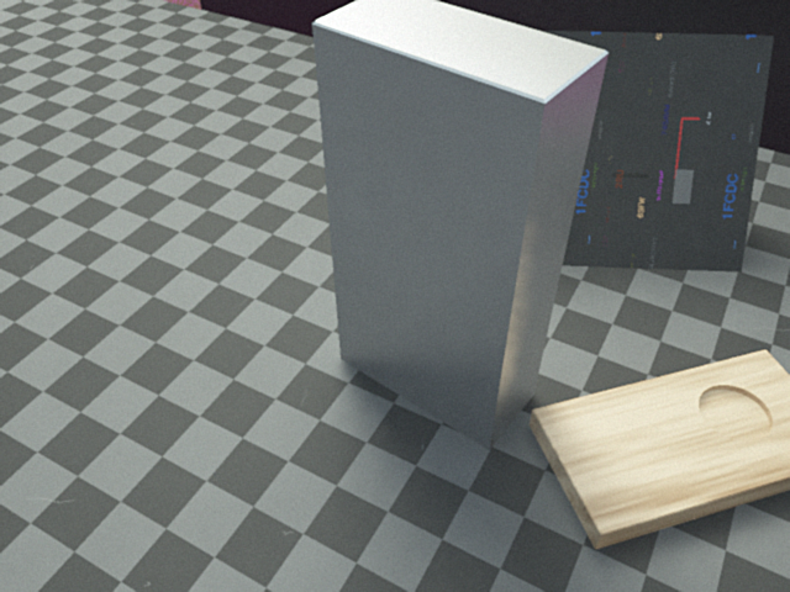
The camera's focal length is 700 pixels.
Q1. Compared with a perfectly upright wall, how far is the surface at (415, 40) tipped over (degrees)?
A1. about 90 deg

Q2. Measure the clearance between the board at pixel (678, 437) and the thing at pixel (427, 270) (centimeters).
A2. about 0.7 centimeters

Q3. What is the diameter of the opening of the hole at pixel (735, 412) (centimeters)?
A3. about 3.1 centimeters

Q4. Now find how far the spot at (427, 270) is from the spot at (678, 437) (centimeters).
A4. about 13.4 centimeters

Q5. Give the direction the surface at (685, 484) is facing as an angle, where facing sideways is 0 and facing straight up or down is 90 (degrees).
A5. about 90 deg

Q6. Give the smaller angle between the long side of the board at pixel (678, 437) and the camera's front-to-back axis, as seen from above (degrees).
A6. about 73 deg

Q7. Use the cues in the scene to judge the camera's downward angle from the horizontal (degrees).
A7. about 44 deg

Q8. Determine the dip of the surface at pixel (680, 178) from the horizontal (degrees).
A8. about 59 deg

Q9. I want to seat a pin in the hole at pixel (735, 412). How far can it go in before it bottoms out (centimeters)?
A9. about 0.4 centimeters

